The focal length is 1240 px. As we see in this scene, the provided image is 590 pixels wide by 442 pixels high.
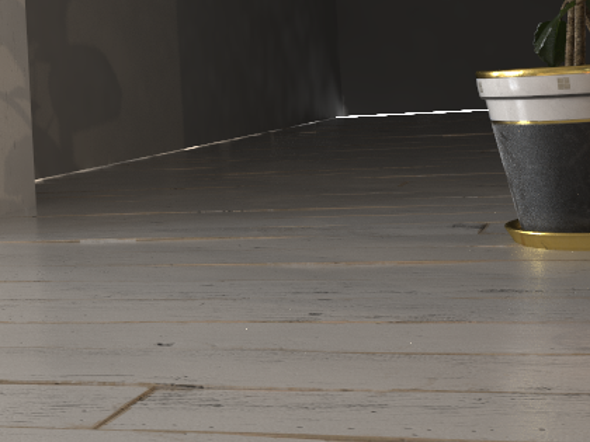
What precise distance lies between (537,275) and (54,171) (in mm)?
2839

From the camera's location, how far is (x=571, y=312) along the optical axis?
156 centimetres

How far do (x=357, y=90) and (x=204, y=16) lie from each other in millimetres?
2911

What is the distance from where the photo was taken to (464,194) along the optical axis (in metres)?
3.00

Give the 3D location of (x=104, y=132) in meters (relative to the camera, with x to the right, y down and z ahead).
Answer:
(-0.74, -0.34, 4.83)

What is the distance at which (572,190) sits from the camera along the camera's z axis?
80.1 inches

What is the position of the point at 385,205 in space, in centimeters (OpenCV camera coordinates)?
(20, -4, 285)

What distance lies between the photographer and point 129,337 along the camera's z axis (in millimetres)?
1546

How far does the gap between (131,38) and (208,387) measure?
3971mm

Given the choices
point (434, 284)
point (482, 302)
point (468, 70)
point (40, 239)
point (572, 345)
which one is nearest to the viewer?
point (572, 345)

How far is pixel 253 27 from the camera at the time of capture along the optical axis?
22.3 feet

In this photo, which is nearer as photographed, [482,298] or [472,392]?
[472,392]

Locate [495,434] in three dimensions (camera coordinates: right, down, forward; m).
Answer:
(0.16, 0.17, 1.08)

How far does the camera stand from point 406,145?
16.5ft

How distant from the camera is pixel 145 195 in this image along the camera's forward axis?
3455 mm

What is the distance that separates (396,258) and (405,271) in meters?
0.10

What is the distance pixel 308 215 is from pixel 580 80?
0.91 meters

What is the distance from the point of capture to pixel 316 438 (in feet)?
3.59

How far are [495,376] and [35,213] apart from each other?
2.04 m

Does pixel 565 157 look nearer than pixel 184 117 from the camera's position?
Yes

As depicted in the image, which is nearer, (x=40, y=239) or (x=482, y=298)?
(x=482, y=298)

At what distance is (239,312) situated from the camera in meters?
1.67

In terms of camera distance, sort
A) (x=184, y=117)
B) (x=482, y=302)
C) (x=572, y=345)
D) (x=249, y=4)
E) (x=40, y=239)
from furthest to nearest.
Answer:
(x=249, y=4), (x=184, y=117), (x=40, y=239), (x=482, y=302), (x=572, y=345)
